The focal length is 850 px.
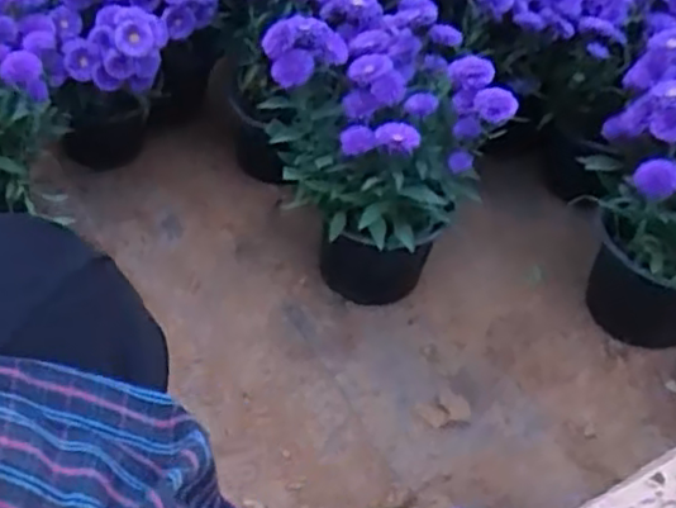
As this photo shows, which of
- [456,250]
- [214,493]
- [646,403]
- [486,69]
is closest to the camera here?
[214,493]

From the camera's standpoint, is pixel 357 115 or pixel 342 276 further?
pixel 342 276

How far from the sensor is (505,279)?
1.118m

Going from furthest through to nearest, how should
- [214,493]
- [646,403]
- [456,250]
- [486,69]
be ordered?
[456,250], [646,403], [486,69], [214,493]

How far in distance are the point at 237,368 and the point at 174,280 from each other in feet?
0.510

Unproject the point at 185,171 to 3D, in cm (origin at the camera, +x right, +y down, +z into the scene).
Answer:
(-21.4, -11.4, 115.7)

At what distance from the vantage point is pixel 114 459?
1.143 feet

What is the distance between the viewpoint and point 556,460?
0.915m

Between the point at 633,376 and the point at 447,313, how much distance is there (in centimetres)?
20.8

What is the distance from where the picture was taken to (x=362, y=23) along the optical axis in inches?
36.82

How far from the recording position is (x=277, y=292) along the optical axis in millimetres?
1031

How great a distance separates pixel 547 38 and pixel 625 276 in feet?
0.926

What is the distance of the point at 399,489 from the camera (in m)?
0.867

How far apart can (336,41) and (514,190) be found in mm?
506

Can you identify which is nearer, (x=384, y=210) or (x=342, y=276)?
(x=384, y=210)

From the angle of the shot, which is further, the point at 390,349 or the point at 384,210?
the point at 390,349

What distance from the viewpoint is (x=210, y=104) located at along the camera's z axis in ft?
4.034

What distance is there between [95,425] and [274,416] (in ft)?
1.852

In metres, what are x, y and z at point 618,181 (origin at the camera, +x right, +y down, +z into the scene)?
(0.281, -0.074, 0.952)

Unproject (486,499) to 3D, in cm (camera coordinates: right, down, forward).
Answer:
(14.0, 24.2, 87.4)

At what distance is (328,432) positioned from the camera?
0.909 metres

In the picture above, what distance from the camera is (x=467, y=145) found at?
0.877m

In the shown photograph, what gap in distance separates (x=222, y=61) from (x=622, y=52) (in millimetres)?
500
